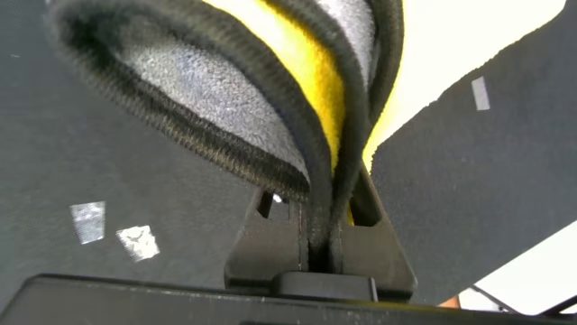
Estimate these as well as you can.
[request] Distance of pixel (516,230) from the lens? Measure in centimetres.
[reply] 25.7
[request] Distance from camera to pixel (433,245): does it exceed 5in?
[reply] Yes
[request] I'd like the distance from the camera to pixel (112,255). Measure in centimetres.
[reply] 20.0
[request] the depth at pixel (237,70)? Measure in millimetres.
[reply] 78
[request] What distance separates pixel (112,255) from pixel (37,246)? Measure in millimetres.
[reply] 46
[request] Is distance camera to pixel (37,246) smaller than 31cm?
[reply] Yes
